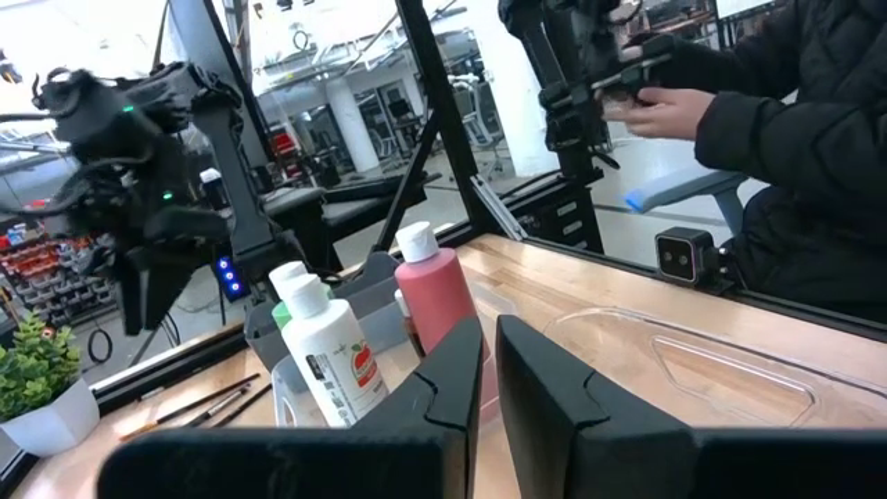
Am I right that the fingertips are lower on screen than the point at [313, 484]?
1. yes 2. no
2. no
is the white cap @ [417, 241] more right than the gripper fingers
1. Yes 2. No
2. No
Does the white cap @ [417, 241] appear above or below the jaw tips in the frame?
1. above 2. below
1. above
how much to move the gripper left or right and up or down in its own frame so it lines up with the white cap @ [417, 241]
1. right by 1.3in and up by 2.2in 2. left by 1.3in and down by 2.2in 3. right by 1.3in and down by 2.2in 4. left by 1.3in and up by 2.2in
2. left by 1.3in and down by 2.2in
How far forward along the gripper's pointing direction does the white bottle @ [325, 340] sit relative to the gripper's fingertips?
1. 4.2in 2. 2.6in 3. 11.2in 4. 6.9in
4. 6.9in
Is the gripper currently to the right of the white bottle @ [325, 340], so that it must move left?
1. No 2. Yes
2. Yes
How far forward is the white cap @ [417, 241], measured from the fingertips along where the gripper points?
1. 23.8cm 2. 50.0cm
1. 23.8cm
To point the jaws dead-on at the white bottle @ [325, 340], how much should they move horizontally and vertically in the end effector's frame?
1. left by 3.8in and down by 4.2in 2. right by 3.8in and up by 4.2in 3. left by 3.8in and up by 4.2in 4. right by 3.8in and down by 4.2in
1. left by 3.8in and down by 4.2in
